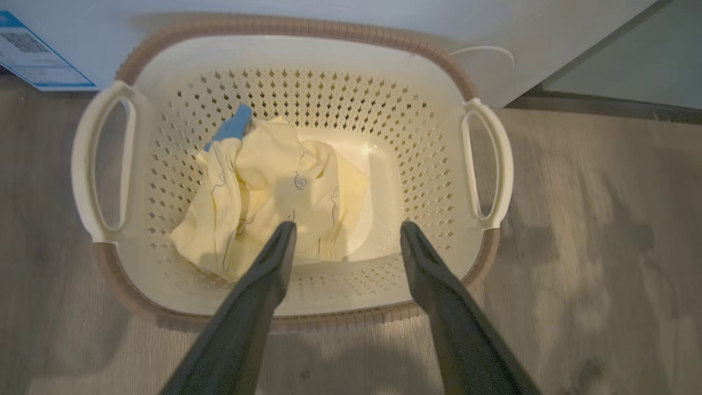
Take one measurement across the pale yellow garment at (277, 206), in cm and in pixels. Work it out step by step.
Physical size ≈ 17.7 cm
Edges: (204, 181), (352, 232)
Apparent size = √((352 - 204)² + (232 - 181)²) = 157 px
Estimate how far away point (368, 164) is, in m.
0.369
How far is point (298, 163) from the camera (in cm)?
28.0
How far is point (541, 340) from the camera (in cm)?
37.3
